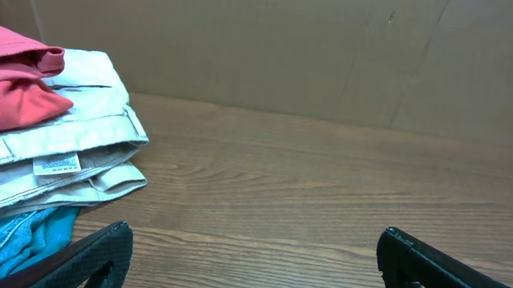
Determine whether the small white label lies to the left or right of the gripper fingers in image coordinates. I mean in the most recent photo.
left
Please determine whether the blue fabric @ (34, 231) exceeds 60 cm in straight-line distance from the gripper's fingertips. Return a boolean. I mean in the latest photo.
false
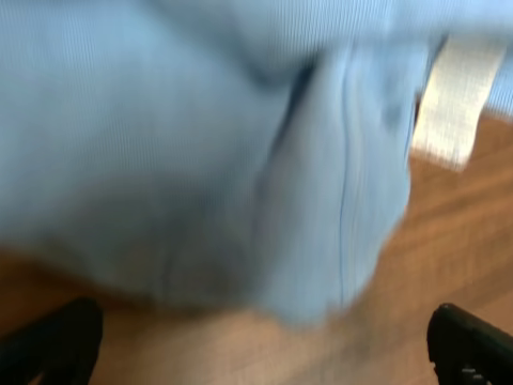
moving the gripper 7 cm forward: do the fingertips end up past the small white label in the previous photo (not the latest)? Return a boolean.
false
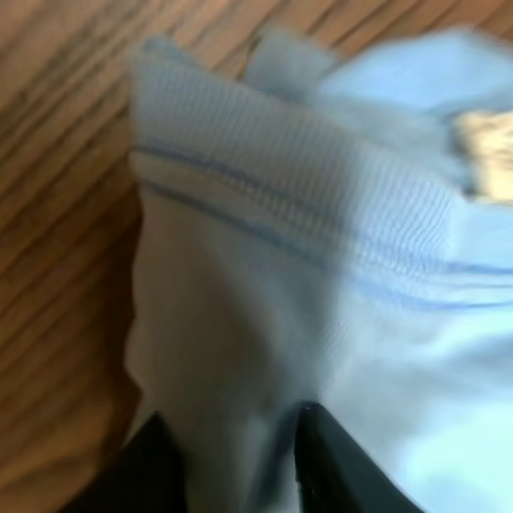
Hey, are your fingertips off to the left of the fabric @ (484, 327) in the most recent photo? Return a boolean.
true
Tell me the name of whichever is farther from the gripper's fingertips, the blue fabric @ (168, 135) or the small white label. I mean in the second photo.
the small white label
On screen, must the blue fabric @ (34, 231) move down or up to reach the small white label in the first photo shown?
up
